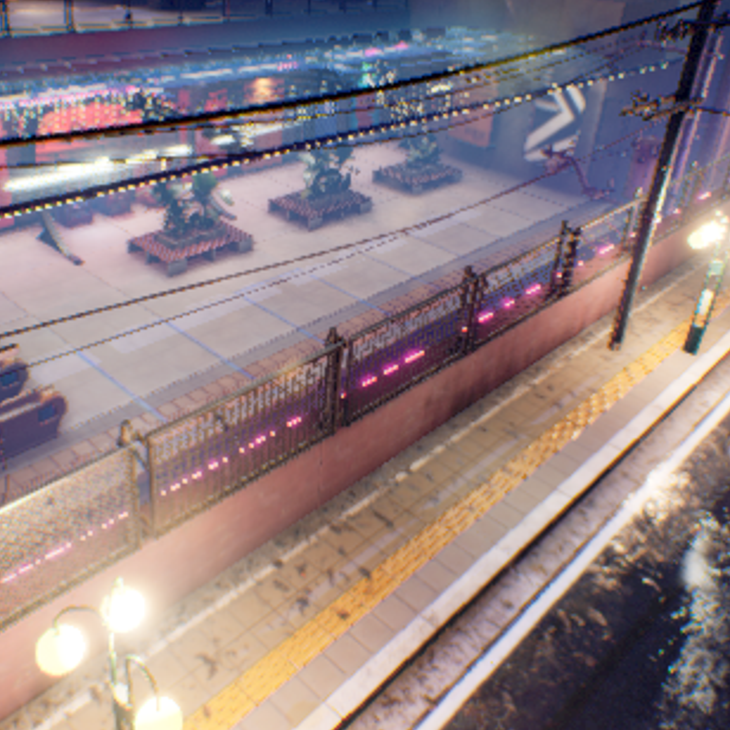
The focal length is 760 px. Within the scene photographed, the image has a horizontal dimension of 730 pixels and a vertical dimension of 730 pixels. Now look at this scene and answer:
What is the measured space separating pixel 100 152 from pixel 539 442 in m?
25.6

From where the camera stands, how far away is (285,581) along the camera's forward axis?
814 centimetres

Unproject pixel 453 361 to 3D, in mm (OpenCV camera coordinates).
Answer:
(1143, -83, 9990)

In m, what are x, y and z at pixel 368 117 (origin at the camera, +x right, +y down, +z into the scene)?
(0.14, -13.92, 41.32)

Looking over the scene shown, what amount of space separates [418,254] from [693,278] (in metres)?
15.5

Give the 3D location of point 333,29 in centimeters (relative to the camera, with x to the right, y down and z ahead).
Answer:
(-165, -1690, 3673)

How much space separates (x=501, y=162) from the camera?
40.2m

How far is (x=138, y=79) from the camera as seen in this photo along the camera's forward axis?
74.0 ft

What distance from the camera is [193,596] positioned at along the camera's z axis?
783cm

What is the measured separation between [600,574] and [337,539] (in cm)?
302

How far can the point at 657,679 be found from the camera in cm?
787

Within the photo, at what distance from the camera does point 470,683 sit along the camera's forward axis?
7613 millimetres

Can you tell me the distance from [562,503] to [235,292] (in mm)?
18523

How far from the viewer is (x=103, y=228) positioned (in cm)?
2982

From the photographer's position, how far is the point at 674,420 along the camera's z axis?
11.6 metres

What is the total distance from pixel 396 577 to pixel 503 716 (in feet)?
5.50

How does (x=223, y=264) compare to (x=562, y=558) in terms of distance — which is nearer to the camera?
(x=562, y=558)

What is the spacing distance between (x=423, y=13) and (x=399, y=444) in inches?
1428

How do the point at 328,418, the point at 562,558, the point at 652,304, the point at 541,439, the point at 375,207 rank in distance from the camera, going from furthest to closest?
1. the point at 375,207
2. the point at 652,304
3. the point at 541,439
4. the point at 562,558
5. the point at 328,418

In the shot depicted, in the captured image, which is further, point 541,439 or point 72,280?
point 72,280

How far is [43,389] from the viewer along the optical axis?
18279 mm

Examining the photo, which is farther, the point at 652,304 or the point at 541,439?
the point at 652,304

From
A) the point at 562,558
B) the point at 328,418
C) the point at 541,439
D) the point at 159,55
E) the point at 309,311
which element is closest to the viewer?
the point at 328,418
